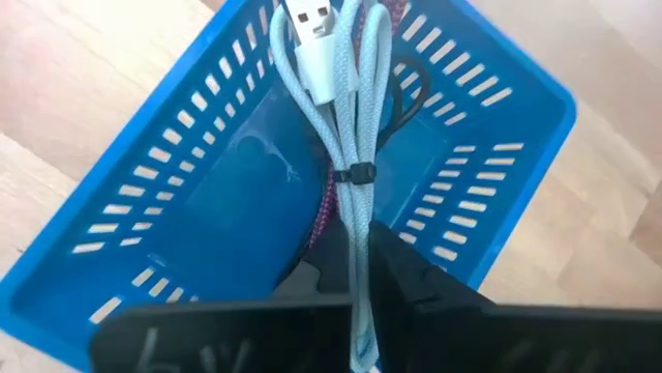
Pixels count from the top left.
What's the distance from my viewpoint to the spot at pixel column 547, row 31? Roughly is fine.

It's about 19 centimetres away.

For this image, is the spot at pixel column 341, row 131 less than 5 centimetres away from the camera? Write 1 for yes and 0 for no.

0

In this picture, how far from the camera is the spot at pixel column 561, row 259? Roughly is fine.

I'd estimate 18 centimetres.

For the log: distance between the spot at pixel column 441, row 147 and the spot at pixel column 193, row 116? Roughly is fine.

Somewhere around 11 centimetres.

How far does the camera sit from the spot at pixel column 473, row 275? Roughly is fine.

11 centimetres.

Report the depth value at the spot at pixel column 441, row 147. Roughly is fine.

The depth is 17 centimetres.

